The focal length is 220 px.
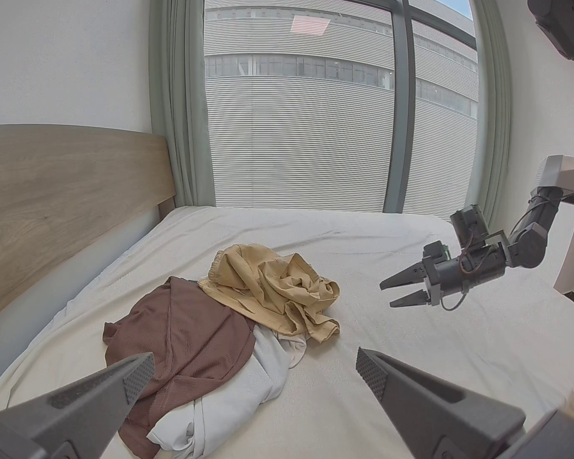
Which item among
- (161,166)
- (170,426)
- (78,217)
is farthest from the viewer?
(161,166)

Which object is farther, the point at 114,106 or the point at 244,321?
the point at 114,106

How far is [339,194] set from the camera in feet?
5.383

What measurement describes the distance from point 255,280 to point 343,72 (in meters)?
1.593

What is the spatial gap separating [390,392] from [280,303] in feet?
1.263

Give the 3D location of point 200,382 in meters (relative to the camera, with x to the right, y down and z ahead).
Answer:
(-0.119, 0.223, 0.253)

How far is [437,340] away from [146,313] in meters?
0.653

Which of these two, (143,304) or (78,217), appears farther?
(78,217)

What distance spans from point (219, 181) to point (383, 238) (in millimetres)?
1096

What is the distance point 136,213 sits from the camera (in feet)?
2.733

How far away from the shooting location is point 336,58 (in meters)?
1.329

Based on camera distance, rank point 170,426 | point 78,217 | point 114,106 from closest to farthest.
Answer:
point 170,426 < point 78,217 < point 114,106

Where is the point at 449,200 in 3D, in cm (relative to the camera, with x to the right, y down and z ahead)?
(140.0, -25.9, 167.6)

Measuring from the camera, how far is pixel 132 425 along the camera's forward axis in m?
0.177

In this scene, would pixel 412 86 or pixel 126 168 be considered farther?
pixel 412 86

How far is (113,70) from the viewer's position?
658mm

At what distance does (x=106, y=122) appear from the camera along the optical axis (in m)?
0.670

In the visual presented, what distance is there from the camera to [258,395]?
269 millimetres

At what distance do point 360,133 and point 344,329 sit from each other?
1.470 meters

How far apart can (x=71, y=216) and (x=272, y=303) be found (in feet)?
2.070

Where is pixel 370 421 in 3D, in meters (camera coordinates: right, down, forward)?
(0.143, 0.293, 0.260)

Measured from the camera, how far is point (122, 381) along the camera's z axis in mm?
55

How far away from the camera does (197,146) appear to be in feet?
4.004
